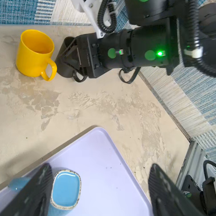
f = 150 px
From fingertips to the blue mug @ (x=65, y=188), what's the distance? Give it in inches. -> 6.9 inches
